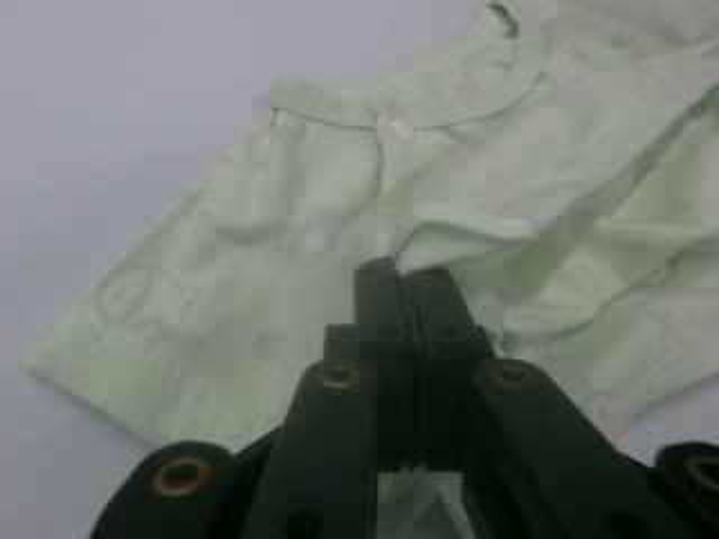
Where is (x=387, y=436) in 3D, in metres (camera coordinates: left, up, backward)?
(-0.004, -0.027, -0.079)

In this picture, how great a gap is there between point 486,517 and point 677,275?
0.307 feet

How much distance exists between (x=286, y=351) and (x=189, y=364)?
0.062 feet

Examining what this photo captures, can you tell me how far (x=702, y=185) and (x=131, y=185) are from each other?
0.542ft

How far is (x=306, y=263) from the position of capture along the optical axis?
11.5 centimetres

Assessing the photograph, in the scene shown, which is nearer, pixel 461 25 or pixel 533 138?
pixel 533 138

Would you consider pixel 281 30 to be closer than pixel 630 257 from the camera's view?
No

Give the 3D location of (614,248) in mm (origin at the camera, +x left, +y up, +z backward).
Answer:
(-63, 5, -122)

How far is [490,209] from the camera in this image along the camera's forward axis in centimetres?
12.0

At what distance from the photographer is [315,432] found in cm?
6.2

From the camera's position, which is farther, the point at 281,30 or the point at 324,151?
the point at 281,30

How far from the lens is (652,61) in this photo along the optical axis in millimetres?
171

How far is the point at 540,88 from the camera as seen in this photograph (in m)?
0.171

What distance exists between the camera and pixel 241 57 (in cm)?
18.2

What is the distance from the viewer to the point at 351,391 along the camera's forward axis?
6.9cm

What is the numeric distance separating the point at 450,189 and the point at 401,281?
0.035 m

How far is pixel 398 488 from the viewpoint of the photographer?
88mm
